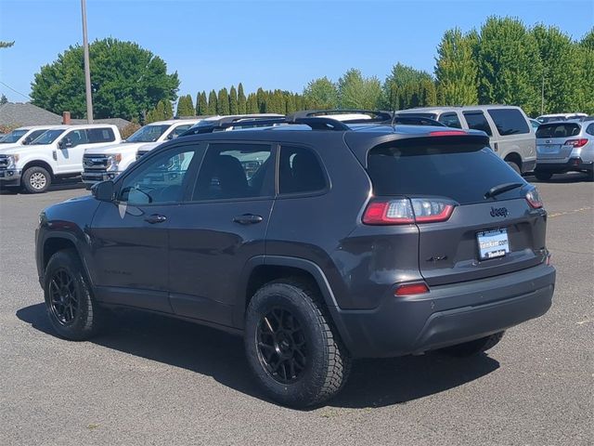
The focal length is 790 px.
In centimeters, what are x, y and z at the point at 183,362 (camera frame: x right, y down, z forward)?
(-89, 109, 621)

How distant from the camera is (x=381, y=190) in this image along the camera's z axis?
15.8 feet

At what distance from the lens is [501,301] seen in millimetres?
4934

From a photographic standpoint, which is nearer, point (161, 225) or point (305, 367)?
point (305, 367)

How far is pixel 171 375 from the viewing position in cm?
588

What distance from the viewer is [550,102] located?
64.7m

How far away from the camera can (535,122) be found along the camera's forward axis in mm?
28281

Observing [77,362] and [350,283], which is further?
[77,362]

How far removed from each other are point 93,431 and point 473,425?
90.2 inches

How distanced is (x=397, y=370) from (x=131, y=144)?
18.0m

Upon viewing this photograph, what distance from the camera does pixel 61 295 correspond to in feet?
22.9

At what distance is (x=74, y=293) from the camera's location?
6828 mm

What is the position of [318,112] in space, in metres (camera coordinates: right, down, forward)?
(0.18, -0.92, 6.64)

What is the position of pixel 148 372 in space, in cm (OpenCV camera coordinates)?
(-112, 112, 598)

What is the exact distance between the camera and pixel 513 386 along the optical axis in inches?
212

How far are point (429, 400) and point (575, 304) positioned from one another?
3.07 metres

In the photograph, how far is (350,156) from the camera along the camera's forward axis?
502 centimetres

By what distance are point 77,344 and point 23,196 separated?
1763cm

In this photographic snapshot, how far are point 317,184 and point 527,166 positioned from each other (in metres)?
14.4

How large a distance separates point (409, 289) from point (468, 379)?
4.38ft

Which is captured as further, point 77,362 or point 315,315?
point 77,362
